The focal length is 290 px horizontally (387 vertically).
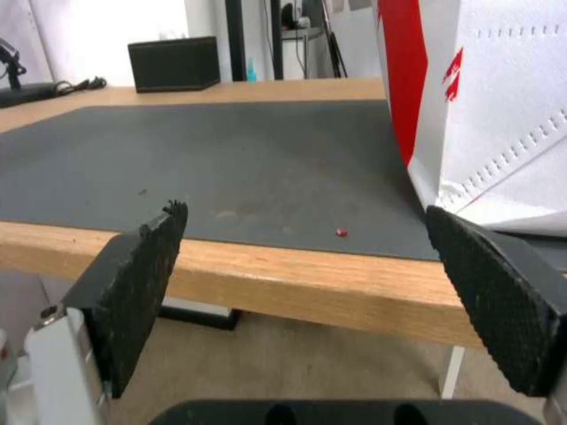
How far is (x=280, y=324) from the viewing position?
124.3 centimetres

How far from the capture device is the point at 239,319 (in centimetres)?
128.1

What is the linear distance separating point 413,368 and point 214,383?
2.420 ft

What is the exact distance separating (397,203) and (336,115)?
0.246 meters

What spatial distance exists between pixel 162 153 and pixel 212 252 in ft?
0.721

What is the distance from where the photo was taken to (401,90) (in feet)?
0.803

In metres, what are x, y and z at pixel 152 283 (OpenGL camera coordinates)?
(-0.045, -0.018, -0.097)

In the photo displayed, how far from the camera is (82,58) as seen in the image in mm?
950

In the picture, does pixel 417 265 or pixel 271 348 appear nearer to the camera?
pixel 417 265

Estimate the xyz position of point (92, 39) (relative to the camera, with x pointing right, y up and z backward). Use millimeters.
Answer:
(-622, 414, -921)

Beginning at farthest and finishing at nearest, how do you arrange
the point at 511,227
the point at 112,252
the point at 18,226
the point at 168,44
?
1. the point at 168,44
2. the point at 18,226
3. the point at 511,227
4. the point at 112,252

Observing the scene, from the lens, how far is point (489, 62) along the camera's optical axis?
7.31 inches

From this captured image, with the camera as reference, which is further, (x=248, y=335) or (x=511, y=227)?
(x=248, y=335)

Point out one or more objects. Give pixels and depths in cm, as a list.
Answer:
- black box [175, 56]: 74.1 cm
- tiny red scrap [341, 232]: 24.0 cm

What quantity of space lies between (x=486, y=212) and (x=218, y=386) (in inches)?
41.59

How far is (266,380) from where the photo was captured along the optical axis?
1.059 meters

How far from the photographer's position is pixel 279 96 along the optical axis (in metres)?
0.630

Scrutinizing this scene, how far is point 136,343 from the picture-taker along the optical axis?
8.7 centimetres
